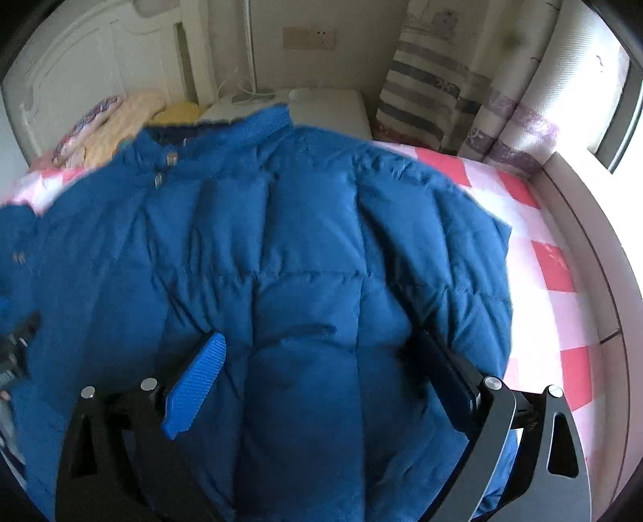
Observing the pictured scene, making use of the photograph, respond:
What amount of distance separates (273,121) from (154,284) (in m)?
0.181

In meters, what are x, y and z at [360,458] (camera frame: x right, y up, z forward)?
(0.015, -0.075, 0.077)

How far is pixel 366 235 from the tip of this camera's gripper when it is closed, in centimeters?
5.9

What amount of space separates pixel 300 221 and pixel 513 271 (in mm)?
176

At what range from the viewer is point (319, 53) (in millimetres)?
622

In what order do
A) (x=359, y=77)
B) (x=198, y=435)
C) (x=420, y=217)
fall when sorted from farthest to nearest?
(x=359, y=77) > (x=420, y=217) > (x=198, y=435)

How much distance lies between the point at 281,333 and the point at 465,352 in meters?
0.081

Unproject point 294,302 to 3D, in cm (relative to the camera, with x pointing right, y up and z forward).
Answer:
(-1.3, -1.5, 10.9)

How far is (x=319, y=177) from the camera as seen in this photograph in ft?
0.506

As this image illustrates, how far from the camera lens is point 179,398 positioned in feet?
0.207

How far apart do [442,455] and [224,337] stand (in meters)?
0.110

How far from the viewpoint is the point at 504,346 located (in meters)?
0.102

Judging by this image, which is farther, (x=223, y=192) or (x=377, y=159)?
(x=377, y=159)

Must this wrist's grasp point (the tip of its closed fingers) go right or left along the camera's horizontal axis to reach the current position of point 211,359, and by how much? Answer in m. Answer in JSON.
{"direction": "left", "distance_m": 0.046}

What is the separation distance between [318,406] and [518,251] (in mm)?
212

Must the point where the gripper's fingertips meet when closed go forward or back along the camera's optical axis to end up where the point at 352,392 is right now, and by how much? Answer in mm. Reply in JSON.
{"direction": "back", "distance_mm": 38}

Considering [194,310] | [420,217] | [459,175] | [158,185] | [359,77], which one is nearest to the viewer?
[194,310]

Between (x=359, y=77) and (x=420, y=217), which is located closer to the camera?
(x=420, y=217)

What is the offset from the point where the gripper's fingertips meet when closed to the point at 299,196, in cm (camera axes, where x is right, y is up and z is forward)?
(-1.5, 7.8, 1.2)

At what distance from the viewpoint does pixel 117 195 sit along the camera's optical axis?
0.167 meters

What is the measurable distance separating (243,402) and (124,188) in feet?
0.726

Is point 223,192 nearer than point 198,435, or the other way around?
point 198,435

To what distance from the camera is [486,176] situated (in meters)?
0.232

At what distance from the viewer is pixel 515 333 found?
0.138 meters

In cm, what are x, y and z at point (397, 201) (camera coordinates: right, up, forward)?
(4.5, 4.1, 14.5)

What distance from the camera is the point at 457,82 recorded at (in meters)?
0.371

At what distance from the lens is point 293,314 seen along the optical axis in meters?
0.107
